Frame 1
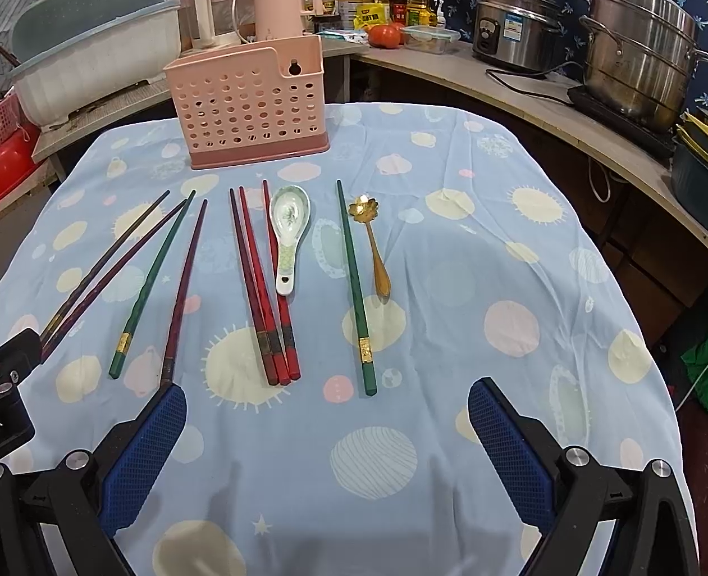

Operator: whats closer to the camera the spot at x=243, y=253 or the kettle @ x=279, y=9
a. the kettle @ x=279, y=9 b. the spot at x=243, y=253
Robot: b
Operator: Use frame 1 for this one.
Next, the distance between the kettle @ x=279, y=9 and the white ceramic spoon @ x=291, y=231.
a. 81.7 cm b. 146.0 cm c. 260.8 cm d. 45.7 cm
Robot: a
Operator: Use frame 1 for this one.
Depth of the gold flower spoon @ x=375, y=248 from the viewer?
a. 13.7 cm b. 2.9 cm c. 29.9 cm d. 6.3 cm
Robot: c
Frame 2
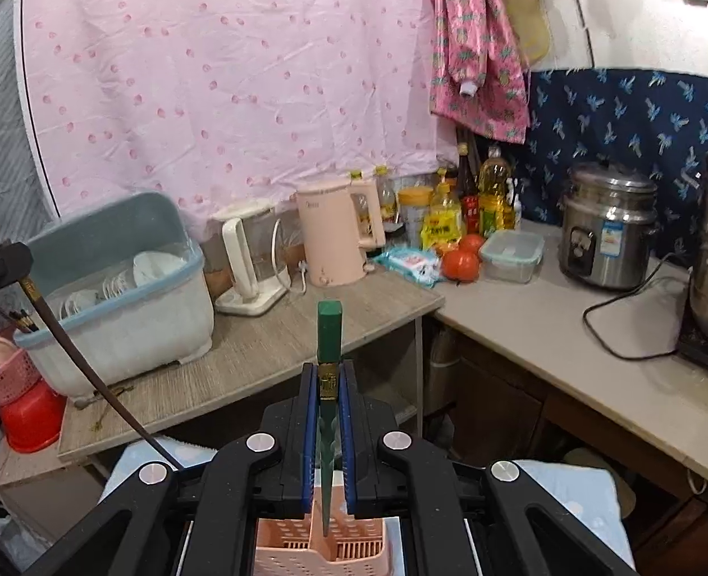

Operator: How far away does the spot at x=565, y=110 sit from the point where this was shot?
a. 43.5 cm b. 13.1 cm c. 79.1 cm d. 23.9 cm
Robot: c
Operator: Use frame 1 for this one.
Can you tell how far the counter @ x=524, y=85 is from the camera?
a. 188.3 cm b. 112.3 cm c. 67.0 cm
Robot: c
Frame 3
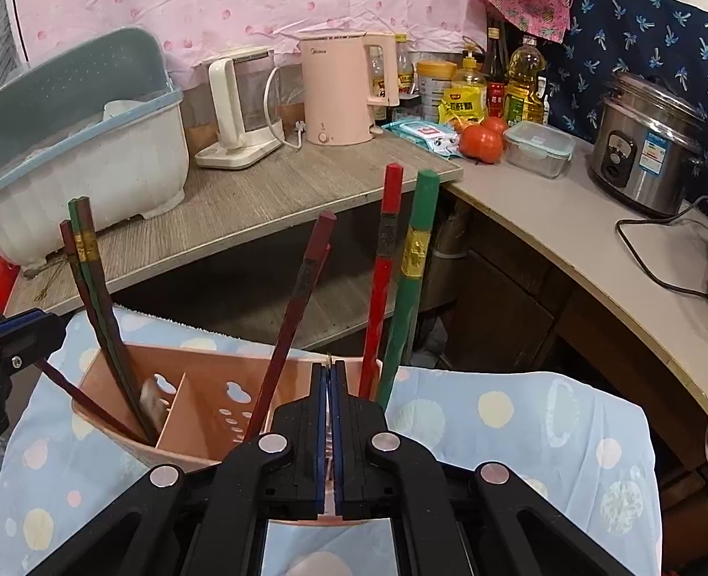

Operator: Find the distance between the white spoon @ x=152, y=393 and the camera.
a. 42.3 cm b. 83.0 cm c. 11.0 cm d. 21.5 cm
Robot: d
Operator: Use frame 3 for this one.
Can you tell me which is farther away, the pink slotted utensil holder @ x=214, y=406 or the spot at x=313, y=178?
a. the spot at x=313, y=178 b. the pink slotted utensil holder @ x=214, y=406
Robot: a
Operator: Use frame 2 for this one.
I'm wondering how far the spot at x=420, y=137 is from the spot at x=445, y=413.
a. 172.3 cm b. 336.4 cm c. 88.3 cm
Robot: c
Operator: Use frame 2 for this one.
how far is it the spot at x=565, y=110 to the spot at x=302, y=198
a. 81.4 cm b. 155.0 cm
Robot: a
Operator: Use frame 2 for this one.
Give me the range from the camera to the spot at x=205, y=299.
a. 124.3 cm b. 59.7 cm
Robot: b
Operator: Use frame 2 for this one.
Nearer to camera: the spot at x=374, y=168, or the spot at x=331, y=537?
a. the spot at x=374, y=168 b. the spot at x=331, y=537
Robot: b
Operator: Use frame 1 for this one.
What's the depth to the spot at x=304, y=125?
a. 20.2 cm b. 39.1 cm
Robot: b
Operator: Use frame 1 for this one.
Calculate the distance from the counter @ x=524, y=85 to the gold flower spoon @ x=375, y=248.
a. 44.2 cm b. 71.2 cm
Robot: b
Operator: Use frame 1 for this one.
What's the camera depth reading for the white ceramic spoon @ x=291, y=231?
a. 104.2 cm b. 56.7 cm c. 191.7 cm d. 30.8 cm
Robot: d
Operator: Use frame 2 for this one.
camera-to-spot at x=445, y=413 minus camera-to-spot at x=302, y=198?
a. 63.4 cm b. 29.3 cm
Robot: b
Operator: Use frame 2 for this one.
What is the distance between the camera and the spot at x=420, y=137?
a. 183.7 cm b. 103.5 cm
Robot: b
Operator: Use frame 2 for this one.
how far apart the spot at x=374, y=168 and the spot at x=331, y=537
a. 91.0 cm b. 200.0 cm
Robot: a
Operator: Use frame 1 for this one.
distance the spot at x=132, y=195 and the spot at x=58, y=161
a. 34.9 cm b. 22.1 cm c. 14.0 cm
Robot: a
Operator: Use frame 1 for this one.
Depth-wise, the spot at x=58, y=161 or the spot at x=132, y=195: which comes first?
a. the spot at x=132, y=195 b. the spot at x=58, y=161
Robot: a
